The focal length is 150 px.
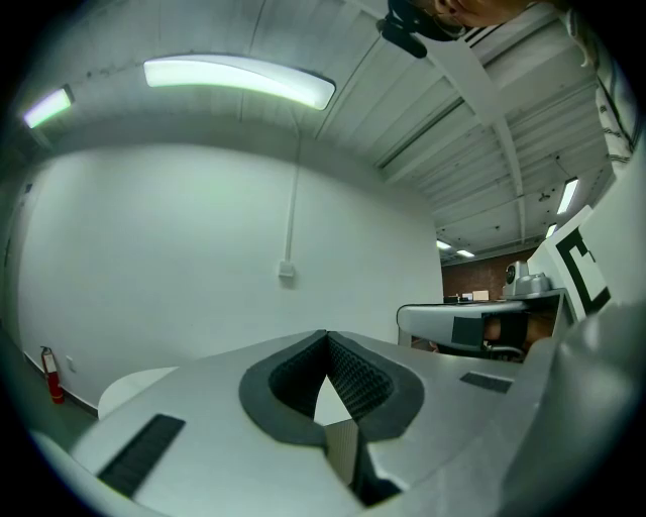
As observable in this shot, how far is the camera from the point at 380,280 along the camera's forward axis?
1213 mm

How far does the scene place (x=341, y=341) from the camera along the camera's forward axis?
88 millimetres

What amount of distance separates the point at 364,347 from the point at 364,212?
1324 millimetres

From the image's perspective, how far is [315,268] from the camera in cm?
99.5

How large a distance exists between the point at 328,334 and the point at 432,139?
1.74 meters

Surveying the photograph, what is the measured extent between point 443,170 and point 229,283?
2384mm

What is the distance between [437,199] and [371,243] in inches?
67.81

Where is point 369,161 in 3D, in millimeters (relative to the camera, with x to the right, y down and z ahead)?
(496, -1051, 1469)

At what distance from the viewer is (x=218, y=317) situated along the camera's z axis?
699 mm

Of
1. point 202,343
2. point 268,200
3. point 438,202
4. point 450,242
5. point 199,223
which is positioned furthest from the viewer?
point 450,242

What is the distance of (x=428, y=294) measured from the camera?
1.50m

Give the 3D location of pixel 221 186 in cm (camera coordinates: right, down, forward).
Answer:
(-66.7, -45.6, 81.9)

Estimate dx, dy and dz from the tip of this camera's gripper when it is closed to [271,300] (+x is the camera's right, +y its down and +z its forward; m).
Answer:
(-0.323, 0.204, 0.732)

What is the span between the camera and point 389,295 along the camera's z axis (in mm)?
1228

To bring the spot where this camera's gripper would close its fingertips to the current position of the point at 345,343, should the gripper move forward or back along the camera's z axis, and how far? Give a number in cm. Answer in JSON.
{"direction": "back", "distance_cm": 2.5}

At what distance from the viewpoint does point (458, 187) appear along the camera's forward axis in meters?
1.60

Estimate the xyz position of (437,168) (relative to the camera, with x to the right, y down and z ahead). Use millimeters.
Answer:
(1330, -1045, 1394)

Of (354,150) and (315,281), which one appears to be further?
(354,150)

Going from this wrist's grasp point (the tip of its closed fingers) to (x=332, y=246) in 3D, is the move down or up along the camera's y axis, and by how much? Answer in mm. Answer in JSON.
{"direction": "up", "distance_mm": 123}

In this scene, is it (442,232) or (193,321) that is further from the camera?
(442,232)

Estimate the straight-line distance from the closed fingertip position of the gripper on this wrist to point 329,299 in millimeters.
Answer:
915

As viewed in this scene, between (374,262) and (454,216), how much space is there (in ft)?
8.15

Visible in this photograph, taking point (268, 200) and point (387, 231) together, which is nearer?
point (268, 200)

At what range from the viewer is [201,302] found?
0.67 meters

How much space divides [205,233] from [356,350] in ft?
3.25

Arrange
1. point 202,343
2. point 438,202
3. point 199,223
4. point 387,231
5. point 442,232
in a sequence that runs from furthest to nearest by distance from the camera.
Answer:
point 442,232 → point 438,202 → point 387,231 → point 199,223 → point 202,343

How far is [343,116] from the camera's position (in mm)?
1001
